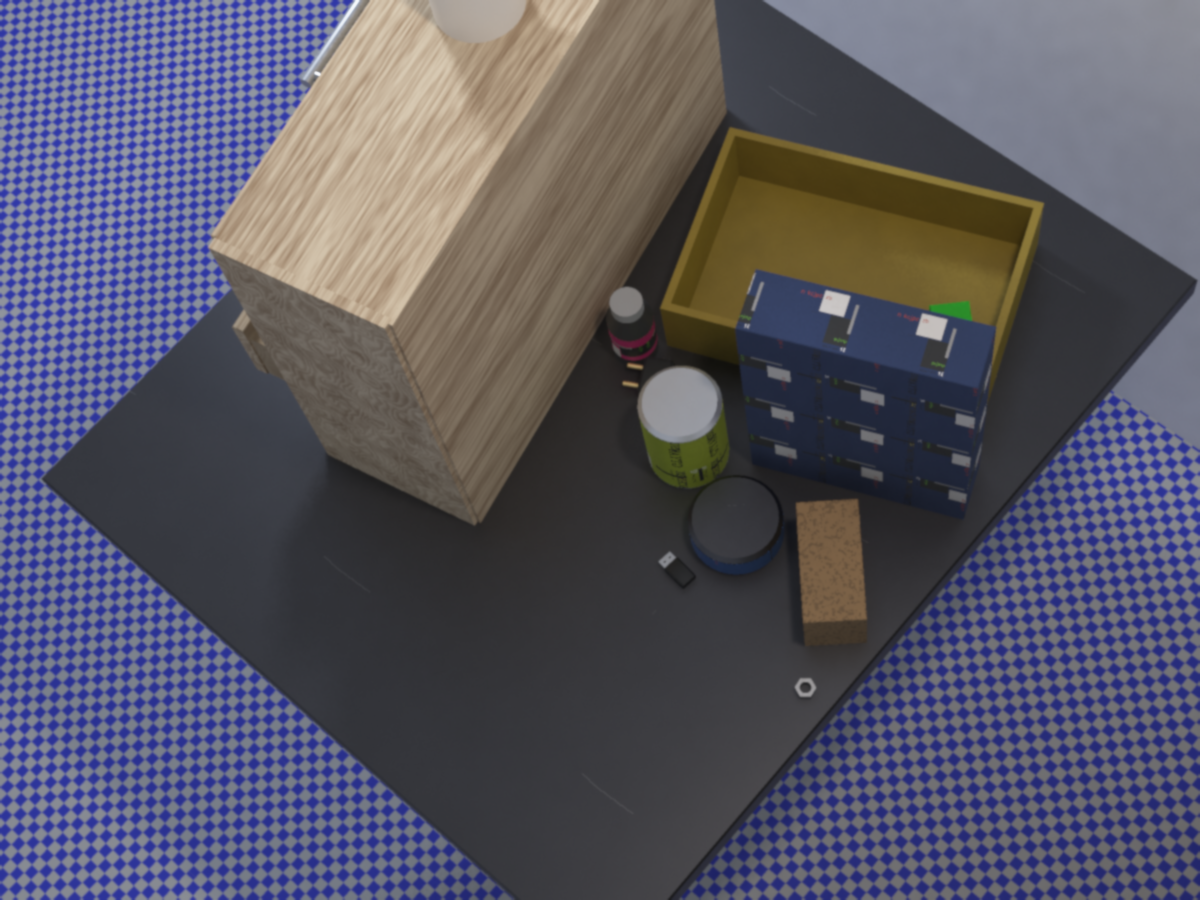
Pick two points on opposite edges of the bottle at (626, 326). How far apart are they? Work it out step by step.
Physical size ≈ 4.1 cm
Edges: (609, 331), (653, 321)
Size in pixels = sqrt((653 - 609)^2 + (331 - 321)^2) = 45 px
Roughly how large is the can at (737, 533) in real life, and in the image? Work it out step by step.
Physical size ≈ 8.9 cm
Edges: (726, 476), (746, 573)
Size in pixels = sqrt((746 - 726)^2 + (573 - 476)^2) = 99 px
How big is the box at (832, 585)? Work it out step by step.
Physical size ≈ 12.3 cm
Edges: (827, 501), (836, 643)
Size in pixels = sqrt((836 - 827)^2 + (643 - 501)^2) = 142 px
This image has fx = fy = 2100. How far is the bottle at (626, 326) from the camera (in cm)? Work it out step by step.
Depth = focal length * physical size / size in pixels = 2100 * 4.1 / 45 = 191.3 cm
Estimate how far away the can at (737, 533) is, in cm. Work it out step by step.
Depth = focal length * physical size / size in pixels = 2100 * 8.9 / 99 = 188.8 cm
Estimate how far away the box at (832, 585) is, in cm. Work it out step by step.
Depth = focal length * physical size / size in pixels = 2100 * 12.3 / 142 = 181.9 cm
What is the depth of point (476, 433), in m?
1.817
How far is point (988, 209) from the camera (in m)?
1.932
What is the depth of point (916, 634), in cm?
260.9
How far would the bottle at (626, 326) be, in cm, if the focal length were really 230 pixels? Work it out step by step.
Depth = focal length * physical size / size in pixels = 230 * 4.1 / 45 = 21.0 cm
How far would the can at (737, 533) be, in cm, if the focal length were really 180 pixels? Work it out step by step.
Depth = focal length * physical size / size in pixels = 180 * 8.9 / 99 = 16.2 cm
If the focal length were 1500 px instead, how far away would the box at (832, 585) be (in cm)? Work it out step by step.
Depth = focal length * physical size / size in pixels = 1500 * 12.3 / 142 = 129.9 cm
